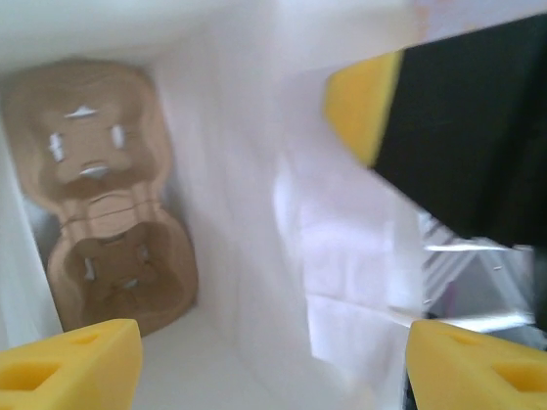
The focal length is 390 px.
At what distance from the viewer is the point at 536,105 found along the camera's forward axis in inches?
3.85

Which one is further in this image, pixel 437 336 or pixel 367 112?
pixel 367 112

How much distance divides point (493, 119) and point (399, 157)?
26 millimetres

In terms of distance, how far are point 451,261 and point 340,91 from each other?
18.95 inches

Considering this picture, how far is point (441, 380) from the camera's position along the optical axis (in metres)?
0.078

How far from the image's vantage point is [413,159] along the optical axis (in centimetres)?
11.2

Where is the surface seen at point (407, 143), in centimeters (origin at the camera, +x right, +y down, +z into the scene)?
(3.9, -1.8, 11.2)

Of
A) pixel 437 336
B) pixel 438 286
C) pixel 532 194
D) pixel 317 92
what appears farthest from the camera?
pixel 438 286

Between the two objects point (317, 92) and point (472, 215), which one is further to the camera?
point (317, 92)

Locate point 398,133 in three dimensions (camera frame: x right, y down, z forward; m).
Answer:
(0.037, -0.021, 0.113)

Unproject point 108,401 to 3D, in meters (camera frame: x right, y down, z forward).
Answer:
(-0.033, 0.039, 0.077)

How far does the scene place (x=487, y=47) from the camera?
3.72 inches

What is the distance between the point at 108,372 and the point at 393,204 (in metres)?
0.116

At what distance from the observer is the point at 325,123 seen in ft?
0.509

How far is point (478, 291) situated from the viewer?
564mm

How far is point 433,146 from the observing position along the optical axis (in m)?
0.107

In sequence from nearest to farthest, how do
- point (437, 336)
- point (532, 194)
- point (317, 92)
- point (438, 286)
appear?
point (437, 336) < point (532, 194) < point (317, 92) < point (438, 286)

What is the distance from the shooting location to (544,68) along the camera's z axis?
0.093 metres

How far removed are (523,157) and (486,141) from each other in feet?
0.040

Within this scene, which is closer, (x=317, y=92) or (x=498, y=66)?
(x=498, y=66)

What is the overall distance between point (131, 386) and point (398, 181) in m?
0.090

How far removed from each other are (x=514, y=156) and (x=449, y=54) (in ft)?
0.105

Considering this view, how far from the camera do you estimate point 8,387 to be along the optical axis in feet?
0.227
